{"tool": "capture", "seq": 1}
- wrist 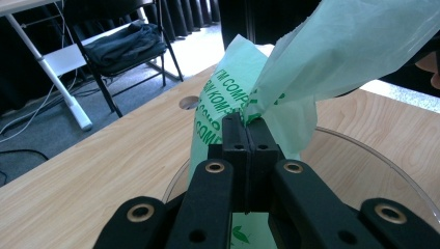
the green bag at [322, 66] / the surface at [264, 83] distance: 0.03 meters
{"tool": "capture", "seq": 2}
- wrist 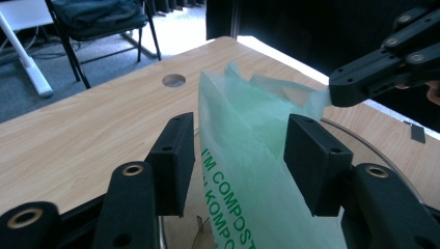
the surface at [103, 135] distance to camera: 0.37 meters
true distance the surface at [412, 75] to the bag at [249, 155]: 0.11 meters
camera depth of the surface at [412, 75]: 0.14 meters
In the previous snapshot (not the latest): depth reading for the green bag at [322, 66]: 0.10 meters
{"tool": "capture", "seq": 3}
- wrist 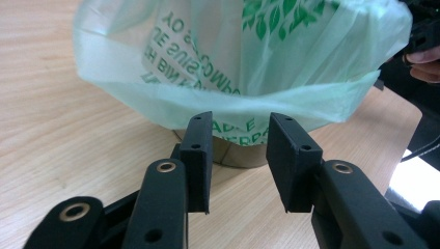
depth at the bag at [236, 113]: 0.12 meters
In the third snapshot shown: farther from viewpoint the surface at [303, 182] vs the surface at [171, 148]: the surface at [171, 148]
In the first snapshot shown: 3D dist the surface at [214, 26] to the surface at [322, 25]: 2.66 meters
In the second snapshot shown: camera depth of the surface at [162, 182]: 0.08 meters
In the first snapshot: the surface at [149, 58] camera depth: 1.21 meters
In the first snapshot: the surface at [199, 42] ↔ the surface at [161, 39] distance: 1.04 meters
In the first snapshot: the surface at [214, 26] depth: 2.53 meters
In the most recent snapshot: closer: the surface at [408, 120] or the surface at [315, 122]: the surface at [315, 122]
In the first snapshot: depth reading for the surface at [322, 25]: 0.10 meters
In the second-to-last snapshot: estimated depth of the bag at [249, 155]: 0.14 meters
